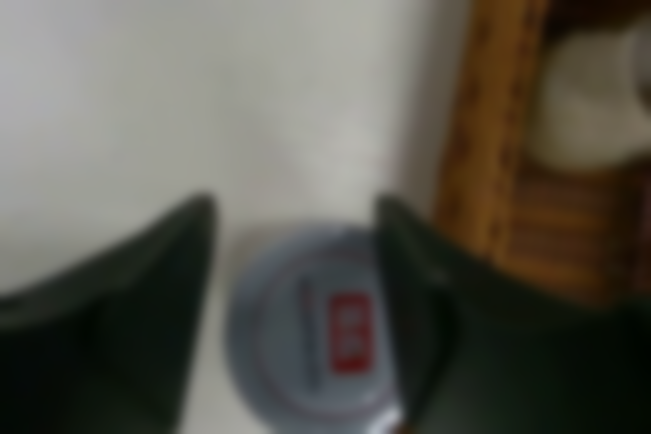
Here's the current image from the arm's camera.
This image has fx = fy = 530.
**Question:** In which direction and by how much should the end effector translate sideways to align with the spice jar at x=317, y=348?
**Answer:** 0.3 inches right

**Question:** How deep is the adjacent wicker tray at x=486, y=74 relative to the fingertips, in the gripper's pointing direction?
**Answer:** 3.1 inches

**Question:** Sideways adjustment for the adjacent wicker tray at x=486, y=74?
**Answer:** 3.0 inches right

